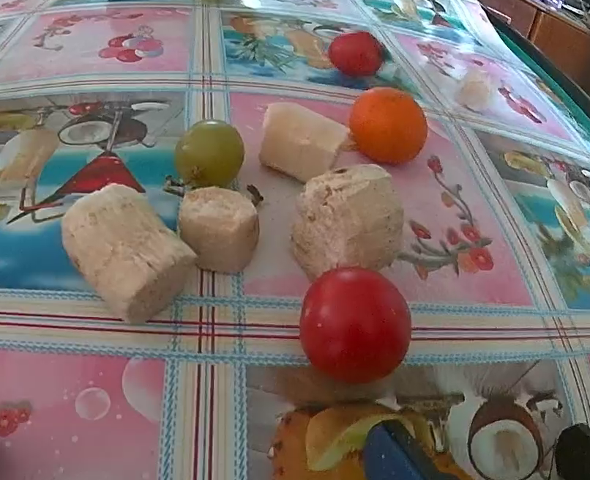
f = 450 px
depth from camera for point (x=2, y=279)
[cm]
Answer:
12.2 cm.
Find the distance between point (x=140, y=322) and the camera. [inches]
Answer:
4.8 in.
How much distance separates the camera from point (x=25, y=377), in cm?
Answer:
10.3 cm.
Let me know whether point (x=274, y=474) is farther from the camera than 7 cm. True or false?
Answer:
True.
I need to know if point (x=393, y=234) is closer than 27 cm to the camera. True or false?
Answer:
True.
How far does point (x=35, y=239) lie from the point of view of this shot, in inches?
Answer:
5.3 in.
